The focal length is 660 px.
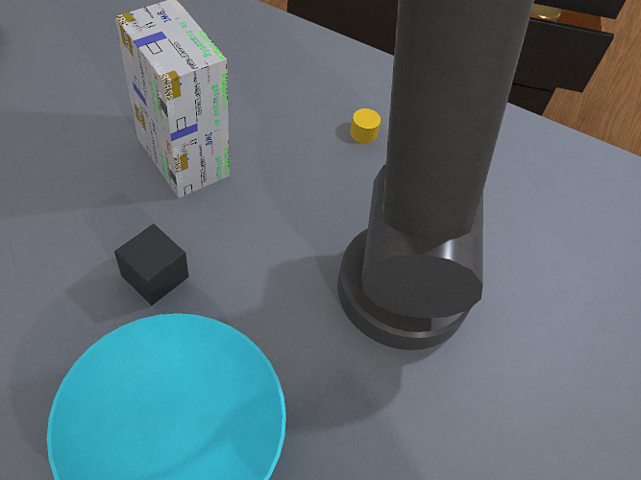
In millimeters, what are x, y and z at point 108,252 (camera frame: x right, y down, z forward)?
(-218, 13, 670)

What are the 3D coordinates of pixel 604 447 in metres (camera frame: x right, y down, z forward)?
(0.260, 0.191, 0.607)

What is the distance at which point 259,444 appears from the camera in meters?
0.55

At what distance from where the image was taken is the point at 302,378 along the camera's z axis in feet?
2.02

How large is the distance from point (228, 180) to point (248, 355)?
0.772ft

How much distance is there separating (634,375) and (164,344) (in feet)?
1.50

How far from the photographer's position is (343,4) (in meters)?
1.44

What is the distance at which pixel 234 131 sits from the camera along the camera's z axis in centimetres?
78.3

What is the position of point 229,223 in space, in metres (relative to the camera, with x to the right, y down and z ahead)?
(-0.099, -0.018, 0.707)

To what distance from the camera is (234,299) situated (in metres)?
0.66

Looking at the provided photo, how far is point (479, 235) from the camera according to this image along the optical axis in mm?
566

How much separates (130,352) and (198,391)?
0.230 feet

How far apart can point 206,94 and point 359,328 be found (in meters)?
0.27

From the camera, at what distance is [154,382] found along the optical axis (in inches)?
23.31

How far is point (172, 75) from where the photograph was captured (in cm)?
58.4

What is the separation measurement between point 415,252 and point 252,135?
328 mm

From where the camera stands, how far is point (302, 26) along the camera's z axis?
2.967 ft

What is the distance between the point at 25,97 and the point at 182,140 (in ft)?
0.86
